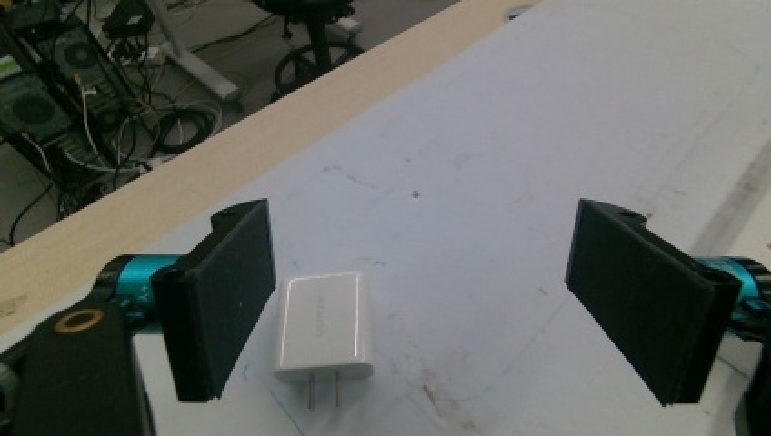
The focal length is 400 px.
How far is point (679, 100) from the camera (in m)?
0.316
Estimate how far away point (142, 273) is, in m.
0.078
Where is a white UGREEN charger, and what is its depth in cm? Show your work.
Pixel: (324, 336)
Edge pixels: (276, 345), (369, 338)
Size in pixels = √((369 - 276)² + (345 - 338)²) = 93 px
Physical size ≈ 4.4 cm
Depth = focal length · physical size / size in pixels = 400 · 4.4 / 93 = 18.9 cm
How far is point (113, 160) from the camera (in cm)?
129.1
